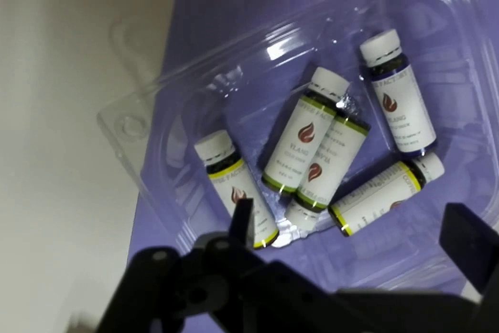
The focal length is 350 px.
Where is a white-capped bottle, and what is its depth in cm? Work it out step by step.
Location: (230, 176)
Edge pixels: (208, 135), (268, 245)
Apparent size = sqrt((268 - 208)^2 + (245 - 135)^2) = 125 px
Physical size ≈ 7.9 cm
Depth = focal length * physical size / apparent size = 350 * 7.9 / 125 = 22.1 cm
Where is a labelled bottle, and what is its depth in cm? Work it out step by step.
Location: (391, 73)
Edge pixels: (377, 35), (420, 155)
Apparent size = sqrt((420 - 377)^2 + (155 - 35)^2) = 127 px
Physical size ≈ 7.9 cm
Depth = focal length * physical size / apparent size = 350 * 7.9 / 127 = 21.8 cm
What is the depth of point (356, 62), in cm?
22.1
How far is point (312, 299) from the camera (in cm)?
8.4
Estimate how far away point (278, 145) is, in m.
0.215
